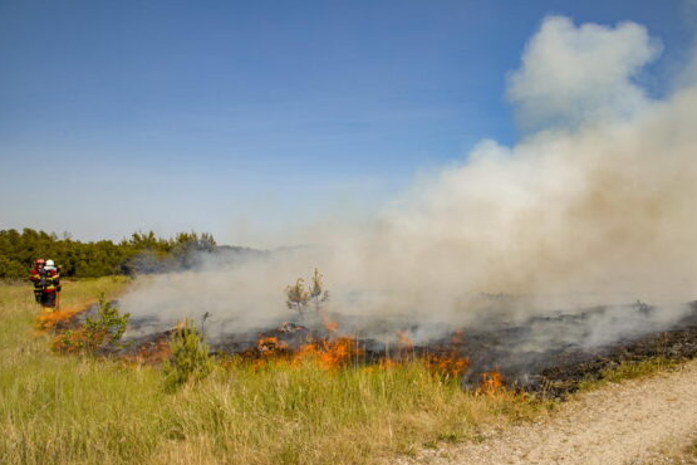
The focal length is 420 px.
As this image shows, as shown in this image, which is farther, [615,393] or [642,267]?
[642,267]

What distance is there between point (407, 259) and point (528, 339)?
16.0 meters

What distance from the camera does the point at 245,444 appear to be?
239 inches

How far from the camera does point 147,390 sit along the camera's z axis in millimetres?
8675

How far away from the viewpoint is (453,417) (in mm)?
7265

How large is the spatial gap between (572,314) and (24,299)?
29.8 metres

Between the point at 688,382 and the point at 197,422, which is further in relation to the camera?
the point at 688,382

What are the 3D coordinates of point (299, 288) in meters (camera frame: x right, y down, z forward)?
(-2.18, 2.55, 18.93)

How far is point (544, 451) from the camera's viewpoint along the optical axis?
19.7ft

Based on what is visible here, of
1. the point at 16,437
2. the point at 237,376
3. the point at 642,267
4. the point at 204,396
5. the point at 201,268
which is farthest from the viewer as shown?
the point at 201,268

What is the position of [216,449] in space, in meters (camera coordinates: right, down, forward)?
(-1.92, 3.18, 6.15)

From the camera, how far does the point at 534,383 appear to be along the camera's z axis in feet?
31.2

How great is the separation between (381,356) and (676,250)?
23.9 m

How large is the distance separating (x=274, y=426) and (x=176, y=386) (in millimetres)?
3167

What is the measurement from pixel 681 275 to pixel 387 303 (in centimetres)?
1938

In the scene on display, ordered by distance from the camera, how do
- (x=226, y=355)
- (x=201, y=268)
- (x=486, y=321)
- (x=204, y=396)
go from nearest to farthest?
(x=204, y=396)
(x=226, y=355)
(x=486, y=321)
(x=201, y=268)

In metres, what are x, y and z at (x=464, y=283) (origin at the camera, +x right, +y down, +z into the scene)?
(7.61, 3.37, 26.98)

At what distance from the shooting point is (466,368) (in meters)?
10.9

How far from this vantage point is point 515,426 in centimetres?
712

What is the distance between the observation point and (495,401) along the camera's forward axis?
8.02 m

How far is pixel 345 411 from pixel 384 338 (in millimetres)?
7291

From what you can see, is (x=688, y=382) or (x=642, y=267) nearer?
(x=688, y=382)

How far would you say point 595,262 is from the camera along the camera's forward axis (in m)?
26.2
